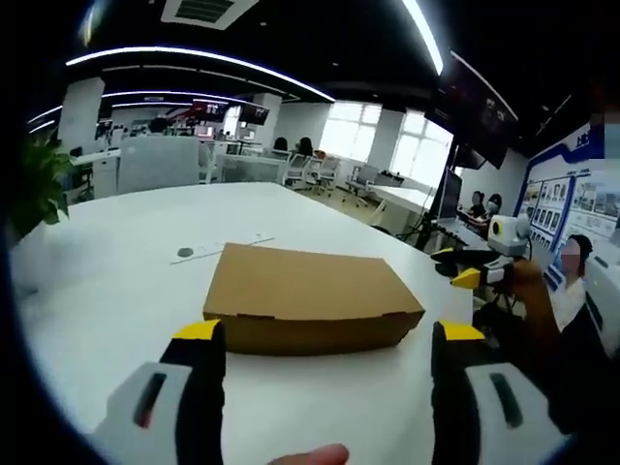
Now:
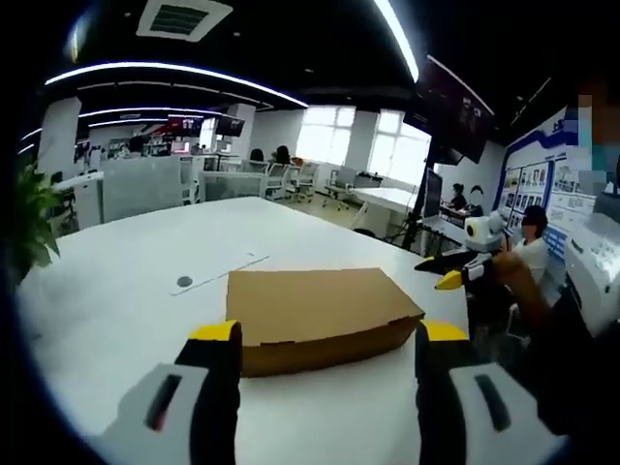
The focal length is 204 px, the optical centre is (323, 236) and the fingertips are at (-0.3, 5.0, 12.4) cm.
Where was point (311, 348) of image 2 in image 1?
[305, 331]
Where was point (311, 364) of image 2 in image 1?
[306, 349]
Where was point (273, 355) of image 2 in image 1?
[264, 333]
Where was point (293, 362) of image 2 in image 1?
[285, 344]
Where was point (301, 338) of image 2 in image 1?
[286, 316]
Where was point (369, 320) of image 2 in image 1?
[364, 309]
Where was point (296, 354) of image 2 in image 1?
[289, 335]
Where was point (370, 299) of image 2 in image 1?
[368, 289]
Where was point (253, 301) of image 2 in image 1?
[245, 275]
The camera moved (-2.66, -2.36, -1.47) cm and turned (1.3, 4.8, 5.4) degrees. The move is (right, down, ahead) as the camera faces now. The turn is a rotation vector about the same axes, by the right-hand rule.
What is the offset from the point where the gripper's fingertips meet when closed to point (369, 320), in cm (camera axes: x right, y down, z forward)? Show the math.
In image 1: (364, 309)
Lens distortion: too large to triangulate
Depth ≈ 27.4 cm
Right of the camera ≈ 6.8 cm
Down from the camera ≈ 12.2 cm
Offset = (right, down, depth) - fingertips = (6.8, 12.2, 27.4) - (-0.3, 5.0, 12.4) = (7.1, 7.2, 15.0) cm
If I closed now, would that point be between the fingertips? no
